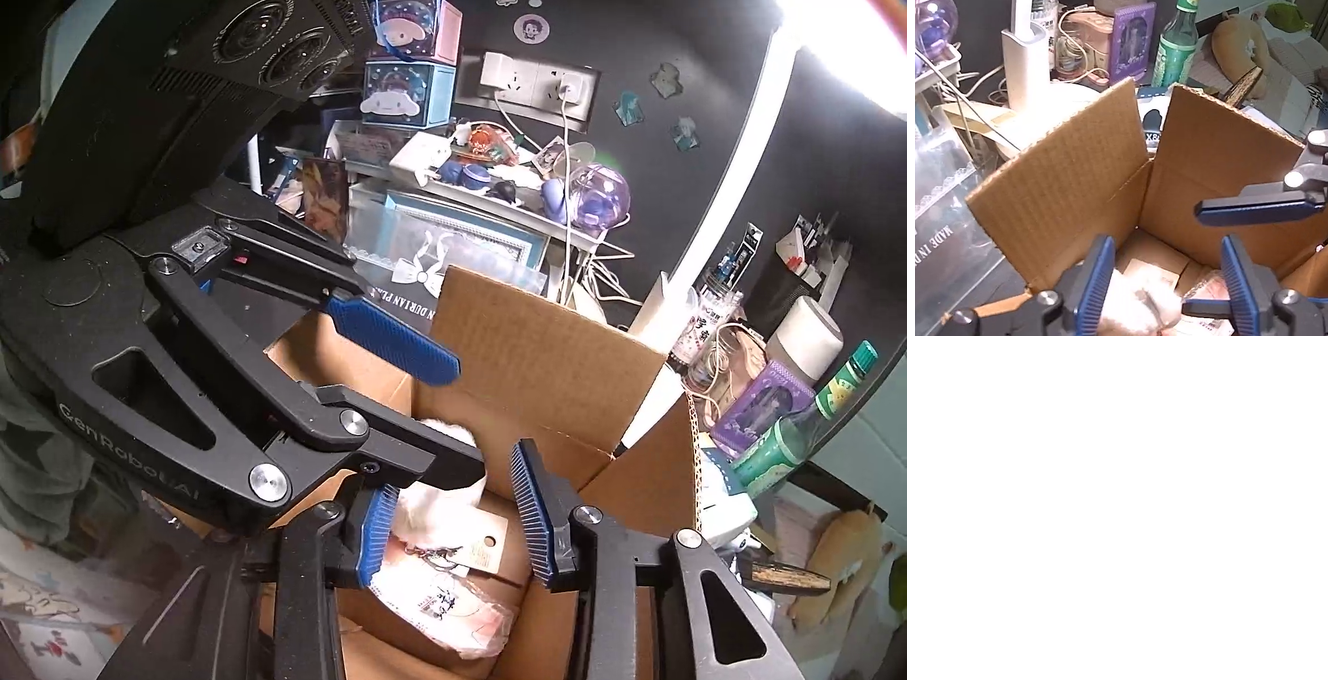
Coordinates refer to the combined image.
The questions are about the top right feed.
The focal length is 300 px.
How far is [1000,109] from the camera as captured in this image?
13.61 inches

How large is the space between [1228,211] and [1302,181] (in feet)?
0.122

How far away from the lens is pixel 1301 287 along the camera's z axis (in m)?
0.171

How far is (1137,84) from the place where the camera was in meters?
0.505

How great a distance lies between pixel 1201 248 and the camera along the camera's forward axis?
26.8 cm

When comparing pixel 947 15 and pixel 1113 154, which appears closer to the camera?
pixel 1113 154

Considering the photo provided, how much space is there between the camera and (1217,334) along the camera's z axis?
0.215 metres

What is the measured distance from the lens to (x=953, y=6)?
21.8 centimetres

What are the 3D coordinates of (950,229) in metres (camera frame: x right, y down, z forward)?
(-0.164, 0.058, 0.243)

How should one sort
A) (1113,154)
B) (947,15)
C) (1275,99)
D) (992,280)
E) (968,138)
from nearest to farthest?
(1113,154) → (947,15) → (992,280) → (968,138) → (1275,99)

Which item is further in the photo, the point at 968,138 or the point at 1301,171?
the point at 968,138

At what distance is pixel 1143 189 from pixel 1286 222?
0.123m

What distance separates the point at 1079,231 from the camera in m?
0.188

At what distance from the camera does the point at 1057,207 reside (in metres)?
0.166

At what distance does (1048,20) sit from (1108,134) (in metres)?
0.312

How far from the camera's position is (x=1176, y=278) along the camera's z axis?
0.267m

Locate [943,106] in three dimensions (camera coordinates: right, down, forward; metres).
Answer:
(-0.246, -0.081, 0.346)

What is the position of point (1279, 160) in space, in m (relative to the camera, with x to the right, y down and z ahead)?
(0.101, -0.005, 0.170)

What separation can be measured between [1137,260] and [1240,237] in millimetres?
106

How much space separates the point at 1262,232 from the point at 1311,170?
110 mm

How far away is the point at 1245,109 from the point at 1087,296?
1.522ft

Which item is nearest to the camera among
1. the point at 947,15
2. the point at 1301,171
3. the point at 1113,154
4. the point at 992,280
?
the point at 1301,171
